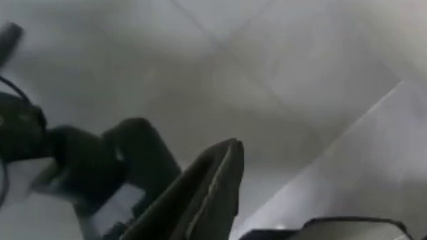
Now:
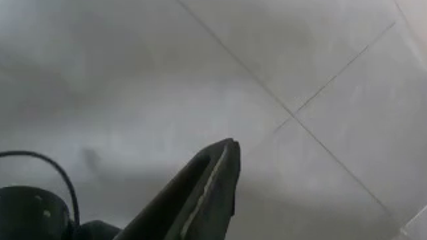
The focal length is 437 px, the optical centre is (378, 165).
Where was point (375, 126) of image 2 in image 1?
[301, 50]
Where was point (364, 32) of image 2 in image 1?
out of view
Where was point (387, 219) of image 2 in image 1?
[321, 132]
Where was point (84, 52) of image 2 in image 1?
out of view
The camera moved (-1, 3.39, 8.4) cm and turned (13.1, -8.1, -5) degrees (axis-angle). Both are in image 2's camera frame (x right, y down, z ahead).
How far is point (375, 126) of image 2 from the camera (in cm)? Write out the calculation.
Same point in image 1: (301, 50)
Lens distortion: small
Without the rotation = (301, 50) rotated by (-13.1, 8.1, 5) degrees = (371, 150)
Parallax in y = 150 - 126 = 24 px
Pixels from centre = 150 - 165 = -15 px
Depth = (focal length * move down - pixels from centre * move ahead) / parallax = (437 * 3.39 - (-15) * 8.4) / 24 = (1481.43 - (-126)) / 24 = 1607.43 / 24 = 67.0 cm
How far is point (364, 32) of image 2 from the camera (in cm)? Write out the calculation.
Same point in image 1: out of view, so can't triangulate
Estimated depth ≈ 57.7 cm
